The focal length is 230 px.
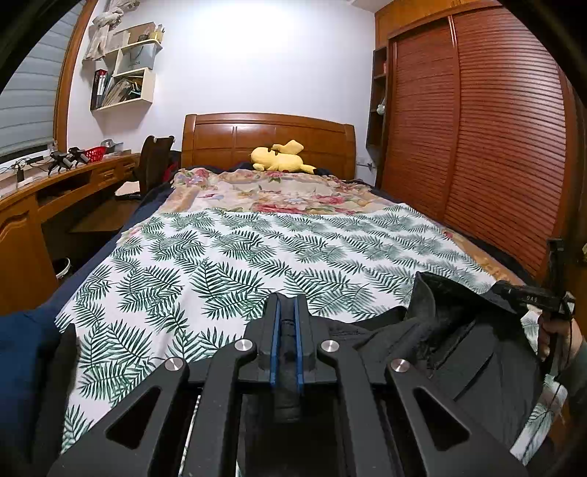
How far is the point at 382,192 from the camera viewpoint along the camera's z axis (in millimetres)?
1364

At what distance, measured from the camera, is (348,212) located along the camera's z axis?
0.978 meters

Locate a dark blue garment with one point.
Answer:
(22, 349)

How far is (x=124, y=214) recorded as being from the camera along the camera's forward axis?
925 mm

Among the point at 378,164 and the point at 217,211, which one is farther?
the point at 378,164

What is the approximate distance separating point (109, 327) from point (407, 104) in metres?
1.769

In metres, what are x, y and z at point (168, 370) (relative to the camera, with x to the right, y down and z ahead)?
(-0.042, 0.042, 0.062)

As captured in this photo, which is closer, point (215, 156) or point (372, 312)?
point (372, 312)

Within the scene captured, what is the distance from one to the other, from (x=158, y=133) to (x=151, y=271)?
1530mm

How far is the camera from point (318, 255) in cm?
59.8

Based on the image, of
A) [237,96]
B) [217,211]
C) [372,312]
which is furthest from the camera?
[237,96]

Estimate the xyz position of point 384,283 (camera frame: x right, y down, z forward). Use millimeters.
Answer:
(224, 80, 492)

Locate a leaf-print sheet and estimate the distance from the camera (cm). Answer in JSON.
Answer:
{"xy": [256, 257], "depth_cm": 56.1}

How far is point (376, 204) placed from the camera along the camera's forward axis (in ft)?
3.459

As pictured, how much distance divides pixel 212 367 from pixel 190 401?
1.6cm

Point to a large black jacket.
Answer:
[458,352]

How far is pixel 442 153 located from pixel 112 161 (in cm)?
198.3

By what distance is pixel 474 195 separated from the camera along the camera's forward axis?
2.497ft

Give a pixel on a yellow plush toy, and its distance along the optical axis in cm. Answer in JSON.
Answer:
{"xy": [279, 158], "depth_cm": 147.6}

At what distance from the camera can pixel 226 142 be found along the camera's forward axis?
149.9 cm

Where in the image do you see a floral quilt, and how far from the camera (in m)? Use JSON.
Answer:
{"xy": [286, 195], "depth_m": 1.203}

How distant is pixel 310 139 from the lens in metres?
1.623

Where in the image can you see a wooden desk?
[36,206]
